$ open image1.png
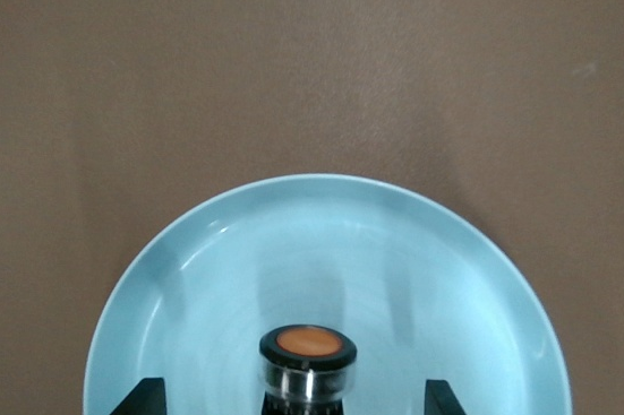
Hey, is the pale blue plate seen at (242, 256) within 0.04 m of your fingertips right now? Nope.
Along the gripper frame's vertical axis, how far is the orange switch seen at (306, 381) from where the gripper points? Up: 0.016 m.
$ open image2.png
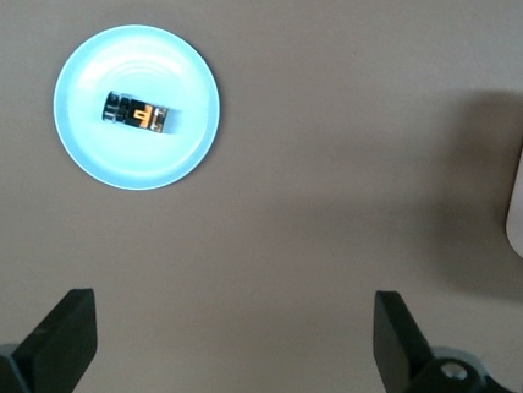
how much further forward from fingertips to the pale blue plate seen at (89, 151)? 0.386 m.
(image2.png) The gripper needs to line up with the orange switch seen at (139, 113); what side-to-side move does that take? Left: 0.126 m.
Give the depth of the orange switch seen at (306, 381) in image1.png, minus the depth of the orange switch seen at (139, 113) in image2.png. -0.374 m.
